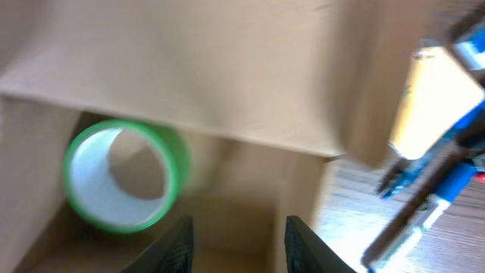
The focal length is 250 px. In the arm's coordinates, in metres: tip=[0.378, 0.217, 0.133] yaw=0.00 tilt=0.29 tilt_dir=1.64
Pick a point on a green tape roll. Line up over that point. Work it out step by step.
Green tape roll: pixel (122, 213)
Going straight down, the gripper lands at: (244, 152)
Offset right in the picture ≈ -0.109 m
Offset up in the picture ≈ -0.053 m
Picture right, in the arm's axes = (cos(yaw), sin(yaw)) = (cos(0.00), sin(0.00)) = (1.000, 0.000)
Picture up, in the arm's axes = (-sin(yaw), cos(yaw)) = (0.000, 1.000)
Move = offset right × picture right + offset up × picture up = -0.109 × (1.000, 0.000) + (-0.053) × (0.000, 1.000) = (-0.109, -0.053) m
Goal = tip + move = (0.378, 0.217) + (-0.109, -0.053) = (0.269, 0.164) m
Length of the move = √((-0.109)² + (-0.053)²) = 0.121 m
Lined up before the move (within 0.02 m)? 0.121 ≥ 0.02, so no
